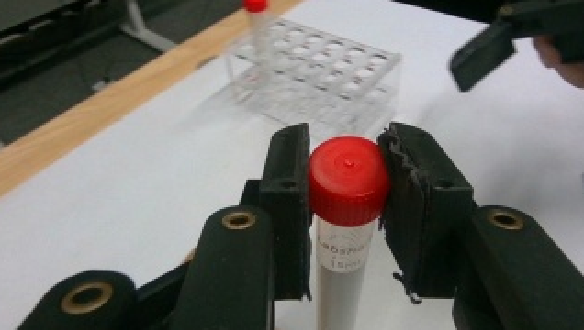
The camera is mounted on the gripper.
Quick check: how far is the white tabletop located at column 105, row 200 from the spot at pixel column 331, row 206?
a) 20.1 cm
b) 52.3 cm
c) 84.5 cm
d) 32.4 cm
d
Would you say the spot at pixel column 513, row 46 or the spot at pixel column 331, row 206 is farther from the camera?
a) the spot at pixel column 331, row 206
b) the spot at pixel column 513, row 46
b
how much further back is the spot at pixel column 103, row 259 compared to the spot at pixel column 529, row 228
a) 17.6 cm
b) 25.4 cm
c) 36.7 cm
b
Judging from the image, how far is the spot at pixel column 368, row 158 from the spot at pixel column 324, row 54?
a) 9.9 cm
b) 52.0 cm
c) 17.2 cm
d) 30.0 cm
d
Work out how far the white tabletop located at column 105, row 200 is from the camera's viewpoint.
a) 16.9 cm
b) 36.3 cm
c) 78.0 cm
b
